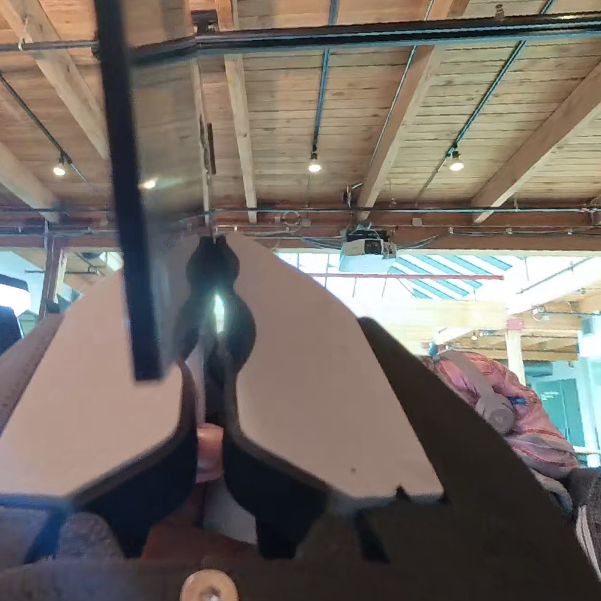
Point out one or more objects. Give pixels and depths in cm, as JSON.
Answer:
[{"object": "plate", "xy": [116, 68], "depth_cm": 5.1}]

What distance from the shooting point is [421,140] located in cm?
454.1

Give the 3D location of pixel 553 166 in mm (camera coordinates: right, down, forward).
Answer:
(2265, -1298, 5026)

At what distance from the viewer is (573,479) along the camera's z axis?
1.060m

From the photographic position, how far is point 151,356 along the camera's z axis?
6.6 cm

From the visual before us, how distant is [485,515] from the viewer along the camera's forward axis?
7.0 centimetres

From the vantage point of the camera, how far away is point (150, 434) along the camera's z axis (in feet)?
0.229

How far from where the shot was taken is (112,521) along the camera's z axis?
0.215 ft

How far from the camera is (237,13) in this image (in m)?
2.911

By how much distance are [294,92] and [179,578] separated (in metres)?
4.048

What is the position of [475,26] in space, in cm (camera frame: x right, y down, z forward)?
(84.7, -142.4, 261.7)

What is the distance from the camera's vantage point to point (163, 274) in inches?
2.70
